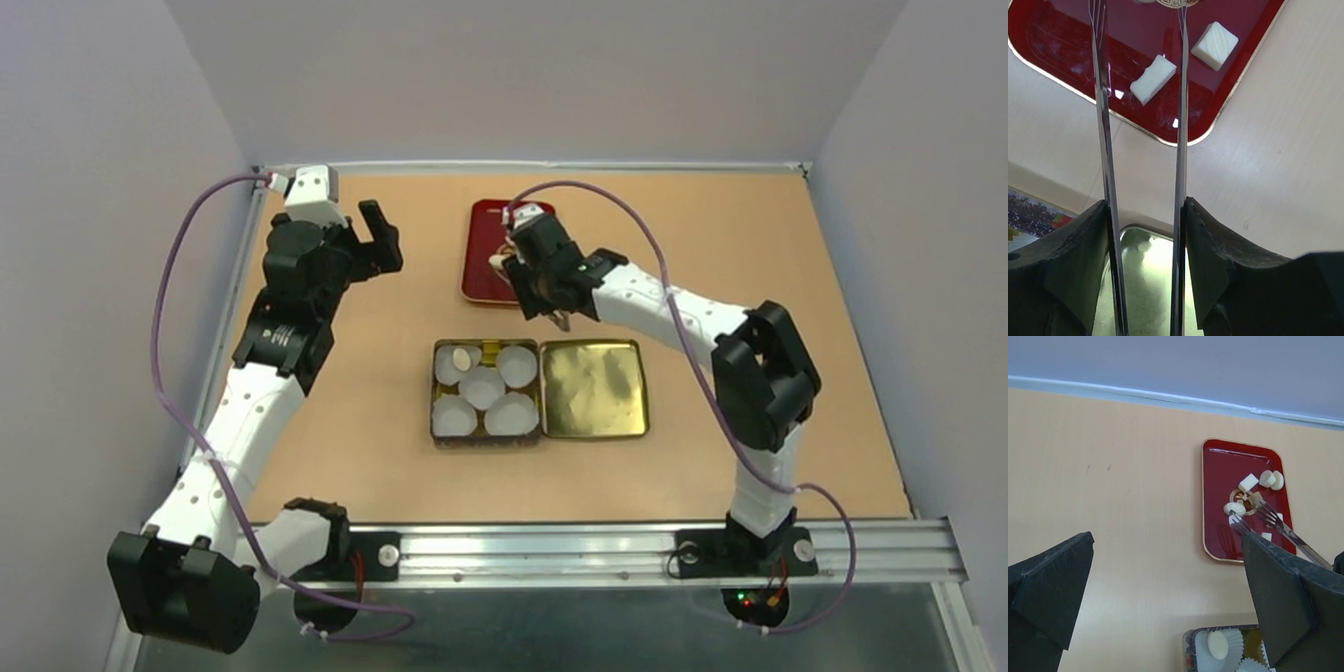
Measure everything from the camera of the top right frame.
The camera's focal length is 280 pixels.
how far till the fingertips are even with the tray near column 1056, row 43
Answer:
127 millimetres
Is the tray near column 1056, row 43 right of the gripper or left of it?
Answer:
left
